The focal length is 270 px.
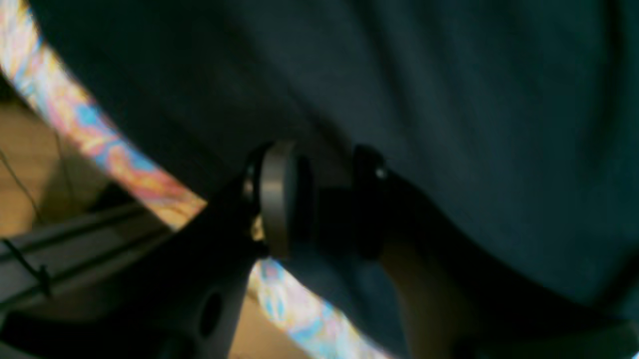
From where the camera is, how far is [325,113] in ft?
0.475

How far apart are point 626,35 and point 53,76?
0.309 m

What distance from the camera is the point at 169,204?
16.6cm

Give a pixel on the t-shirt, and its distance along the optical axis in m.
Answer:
(449,109), 0.139 m

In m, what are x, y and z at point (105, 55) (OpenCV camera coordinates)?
(-0.118, -0.069, 0.150)

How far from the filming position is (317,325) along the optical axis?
0.166 metres

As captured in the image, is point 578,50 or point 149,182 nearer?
point 578,50

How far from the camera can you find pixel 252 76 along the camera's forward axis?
0.145 meters

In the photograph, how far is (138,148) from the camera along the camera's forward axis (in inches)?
6.18

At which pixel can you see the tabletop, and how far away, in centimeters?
(115, 154), 16.5 centimeters

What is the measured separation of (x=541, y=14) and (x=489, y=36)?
0.082 feet

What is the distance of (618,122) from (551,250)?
71mm

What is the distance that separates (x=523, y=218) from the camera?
0.471 feet

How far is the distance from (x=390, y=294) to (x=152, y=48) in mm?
191

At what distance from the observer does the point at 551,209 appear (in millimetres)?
141

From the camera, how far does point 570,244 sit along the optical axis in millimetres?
143

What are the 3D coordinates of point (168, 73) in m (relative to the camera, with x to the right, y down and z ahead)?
(-0.082, -0.058, 0.149)

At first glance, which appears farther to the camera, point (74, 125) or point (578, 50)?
point (74, 125)
